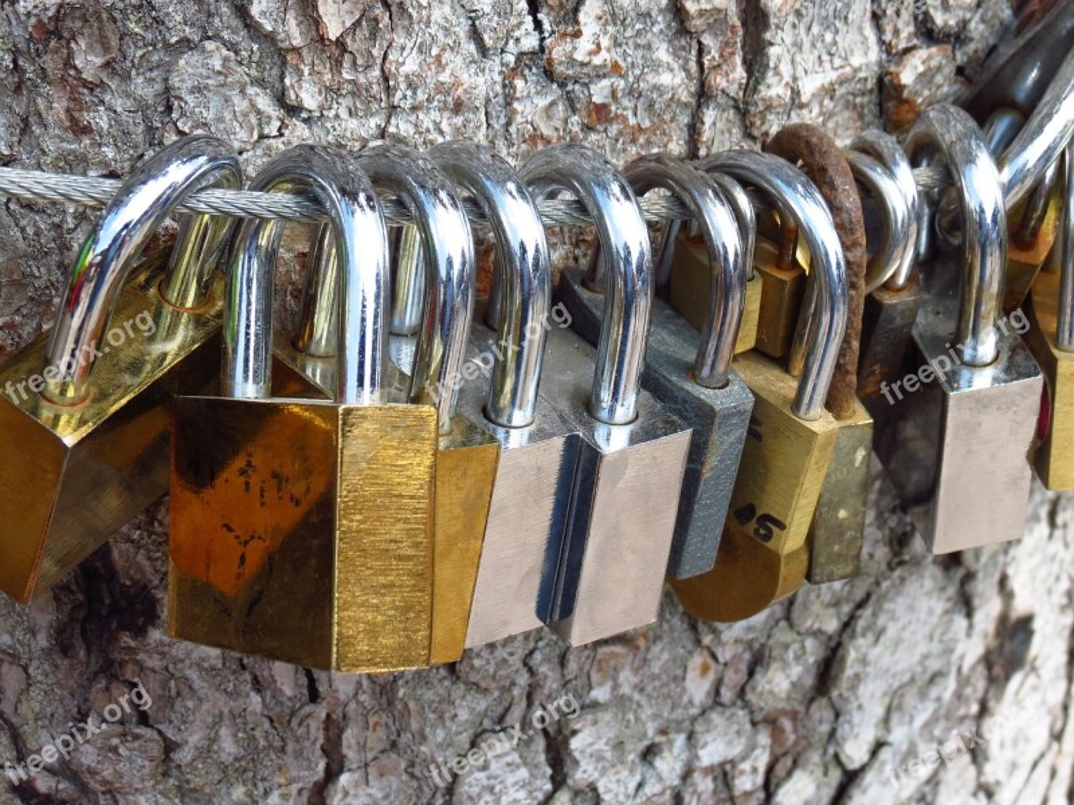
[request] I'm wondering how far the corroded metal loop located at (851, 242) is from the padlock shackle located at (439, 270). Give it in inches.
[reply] Close to 2.5 inches.
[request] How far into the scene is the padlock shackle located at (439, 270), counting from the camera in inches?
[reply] 9.4 inches.
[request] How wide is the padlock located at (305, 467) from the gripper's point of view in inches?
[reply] About 1.3 inches, judging by the image.
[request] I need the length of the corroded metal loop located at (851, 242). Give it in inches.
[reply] I'd guess 1.7 inches.
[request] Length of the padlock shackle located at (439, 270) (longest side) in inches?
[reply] About 1.5 inches, I think.
